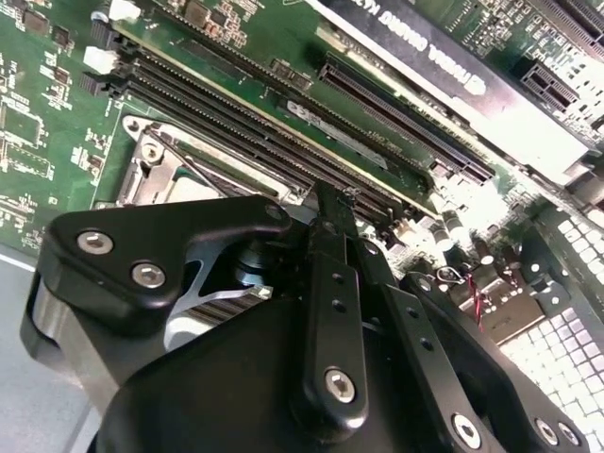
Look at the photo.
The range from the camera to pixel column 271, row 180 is 0.18 m.
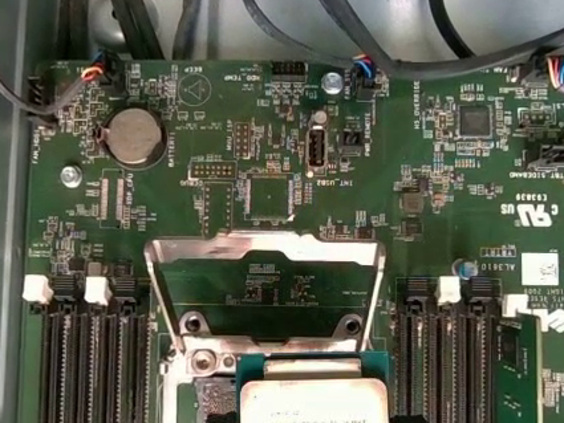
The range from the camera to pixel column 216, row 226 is 0.19 m.
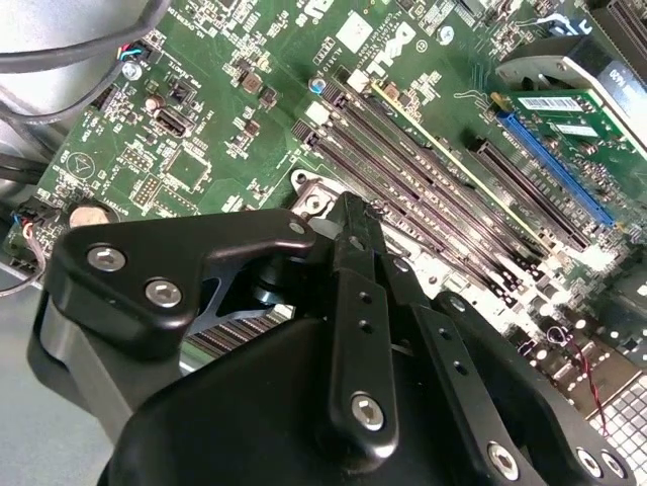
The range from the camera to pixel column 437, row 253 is 0.22 m.
